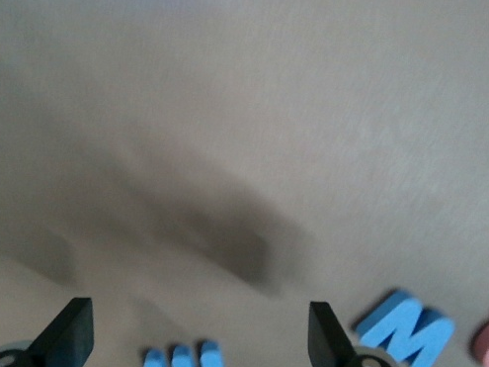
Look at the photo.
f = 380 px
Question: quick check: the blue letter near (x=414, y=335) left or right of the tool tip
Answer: right

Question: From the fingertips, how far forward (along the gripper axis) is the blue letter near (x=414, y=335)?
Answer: 0.9cm

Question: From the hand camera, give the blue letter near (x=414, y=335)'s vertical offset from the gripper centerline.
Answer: down by 1.2cm

